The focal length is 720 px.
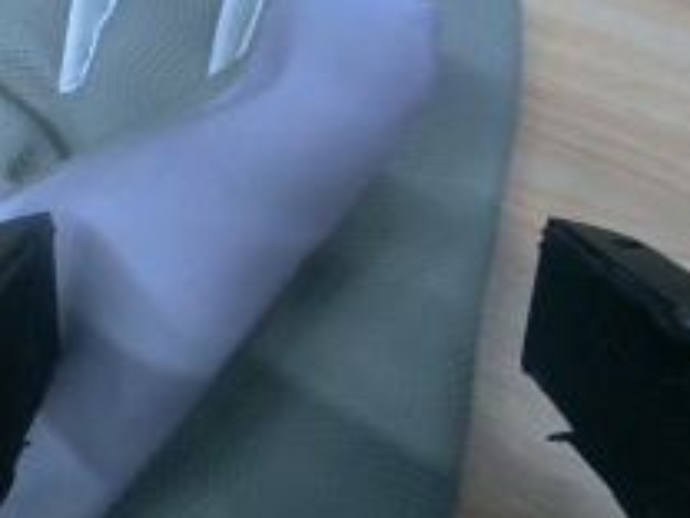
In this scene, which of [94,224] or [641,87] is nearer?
[94,224]

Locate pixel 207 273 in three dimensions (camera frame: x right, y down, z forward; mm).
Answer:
(-21, 2, 107)

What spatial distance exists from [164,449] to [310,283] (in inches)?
1.50

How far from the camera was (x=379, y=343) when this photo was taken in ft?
0.414

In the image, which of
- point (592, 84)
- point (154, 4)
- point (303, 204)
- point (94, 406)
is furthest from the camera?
point (592, 84)

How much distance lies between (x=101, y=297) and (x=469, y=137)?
0.266 feet

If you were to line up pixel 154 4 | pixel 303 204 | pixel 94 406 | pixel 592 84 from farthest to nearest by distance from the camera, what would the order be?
pixel 592 84
pixel 154 4
pixel 303 204
pixel 94 406

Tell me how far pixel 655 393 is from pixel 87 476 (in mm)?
65

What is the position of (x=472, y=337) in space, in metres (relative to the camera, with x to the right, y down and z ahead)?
(0.021, 0.013, 0.131)

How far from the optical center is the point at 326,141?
114 mm

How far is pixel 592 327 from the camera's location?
0.298 ft

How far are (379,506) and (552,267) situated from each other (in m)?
0.048

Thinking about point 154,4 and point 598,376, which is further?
point 154,4

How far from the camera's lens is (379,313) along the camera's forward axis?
12.8 cm

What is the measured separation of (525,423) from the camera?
140mm

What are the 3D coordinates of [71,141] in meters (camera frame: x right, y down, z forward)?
(-0.052, -0.022, 0.129)

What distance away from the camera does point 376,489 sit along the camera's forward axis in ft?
0.388

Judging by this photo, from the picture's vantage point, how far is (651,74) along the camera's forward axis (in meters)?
0.167

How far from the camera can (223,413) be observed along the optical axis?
0.395 feet

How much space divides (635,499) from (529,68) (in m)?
0.106

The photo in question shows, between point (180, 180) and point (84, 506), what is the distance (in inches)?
1.73

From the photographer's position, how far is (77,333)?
3.42 inches

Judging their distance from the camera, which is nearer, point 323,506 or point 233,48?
point 323,506
